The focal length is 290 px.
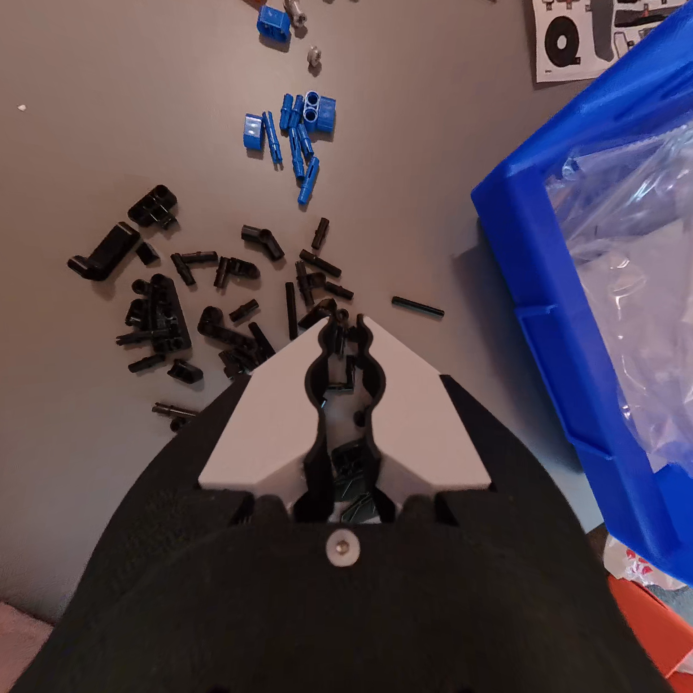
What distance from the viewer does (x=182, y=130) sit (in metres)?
0.148

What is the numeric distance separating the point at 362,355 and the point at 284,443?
64mm

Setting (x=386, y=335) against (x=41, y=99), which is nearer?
(x=386, y=335)

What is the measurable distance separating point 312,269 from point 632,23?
24.0cm

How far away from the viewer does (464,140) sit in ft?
0.547

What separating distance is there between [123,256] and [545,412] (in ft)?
0.847

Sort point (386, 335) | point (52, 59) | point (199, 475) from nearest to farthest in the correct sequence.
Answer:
point (199, 475) < point (386, 335) < point (52, 59)

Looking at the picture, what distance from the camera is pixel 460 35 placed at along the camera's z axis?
0.531 feet

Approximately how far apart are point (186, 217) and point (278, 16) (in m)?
0.107

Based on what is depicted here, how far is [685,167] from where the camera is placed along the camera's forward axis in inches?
4.48

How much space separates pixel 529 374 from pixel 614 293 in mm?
67

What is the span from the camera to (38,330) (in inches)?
5.74

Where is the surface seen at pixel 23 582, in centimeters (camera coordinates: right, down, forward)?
(-16.9, 12.4, 15.3)

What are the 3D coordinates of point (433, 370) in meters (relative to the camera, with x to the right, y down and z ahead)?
(0.029, 0.008, 0.097)

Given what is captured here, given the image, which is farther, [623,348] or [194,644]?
[623,348]

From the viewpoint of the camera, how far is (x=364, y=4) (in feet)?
0.507

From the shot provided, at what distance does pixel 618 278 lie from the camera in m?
0.129

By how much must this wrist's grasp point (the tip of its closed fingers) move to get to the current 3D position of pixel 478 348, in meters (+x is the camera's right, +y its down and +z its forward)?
(0.080, 0.016, 0.024)

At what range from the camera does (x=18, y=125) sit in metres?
0.139

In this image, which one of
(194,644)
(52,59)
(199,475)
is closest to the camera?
(194,644)

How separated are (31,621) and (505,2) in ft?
1.366

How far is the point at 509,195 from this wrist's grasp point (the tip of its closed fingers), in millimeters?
88

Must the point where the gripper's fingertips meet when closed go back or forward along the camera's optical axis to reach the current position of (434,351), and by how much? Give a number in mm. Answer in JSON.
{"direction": "forward", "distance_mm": 21}

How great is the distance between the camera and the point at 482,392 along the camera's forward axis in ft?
0.587

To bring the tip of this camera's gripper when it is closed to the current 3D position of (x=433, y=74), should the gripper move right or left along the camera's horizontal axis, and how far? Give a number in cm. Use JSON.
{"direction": "right", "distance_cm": 4.8}

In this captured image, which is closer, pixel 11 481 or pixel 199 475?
pixel 199 475

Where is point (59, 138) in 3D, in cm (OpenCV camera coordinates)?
(-13.9, -10.1, 14.1)
